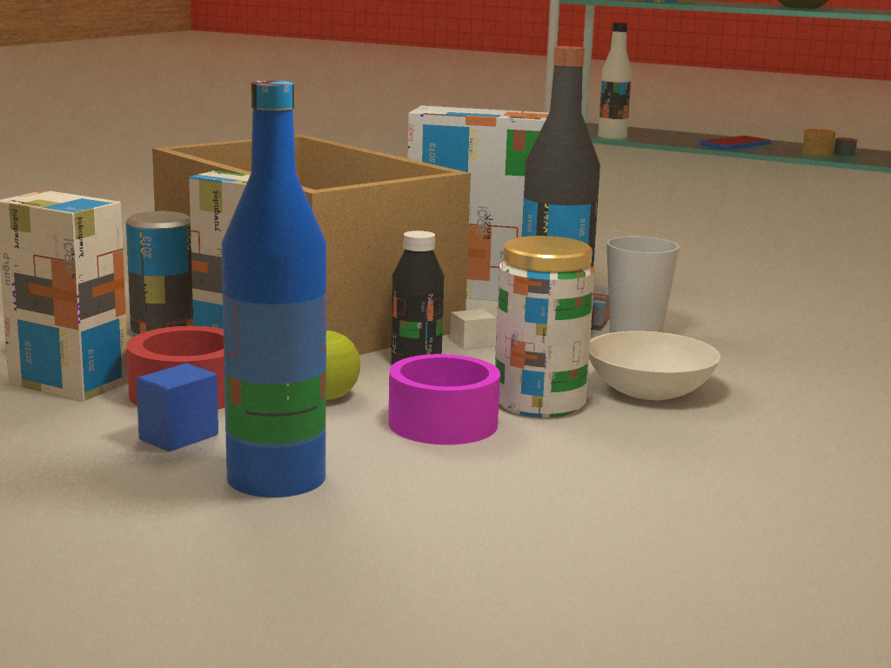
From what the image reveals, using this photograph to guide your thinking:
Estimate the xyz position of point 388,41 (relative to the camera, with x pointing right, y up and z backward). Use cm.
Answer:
(-21.3, 109.3, -480.7)

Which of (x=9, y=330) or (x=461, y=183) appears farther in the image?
(x=461, y=183)

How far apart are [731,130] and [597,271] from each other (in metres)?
1.385

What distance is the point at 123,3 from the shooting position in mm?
4786

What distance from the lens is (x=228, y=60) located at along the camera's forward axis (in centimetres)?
406.5

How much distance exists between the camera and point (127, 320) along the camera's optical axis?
1376 millimetres

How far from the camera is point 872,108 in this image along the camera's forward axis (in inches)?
132.81

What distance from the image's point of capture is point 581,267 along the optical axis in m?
1.104

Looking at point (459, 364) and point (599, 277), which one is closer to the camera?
point (459, 364)

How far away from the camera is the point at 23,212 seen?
1114mm

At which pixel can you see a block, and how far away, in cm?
[472,329], 131.2 cm

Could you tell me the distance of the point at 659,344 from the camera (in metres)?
1.256

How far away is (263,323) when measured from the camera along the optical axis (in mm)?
919

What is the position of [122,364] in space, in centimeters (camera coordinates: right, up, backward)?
(-29.6, -2.7, -117.7)

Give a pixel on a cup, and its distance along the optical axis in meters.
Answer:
(639,282), 1.304 meters

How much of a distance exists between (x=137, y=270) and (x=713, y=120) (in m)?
2.043

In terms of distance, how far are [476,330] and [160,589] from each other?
0.561m

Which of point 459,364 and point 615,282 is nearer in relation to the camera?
point 459,364

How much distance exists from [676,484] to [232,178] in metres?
0.507
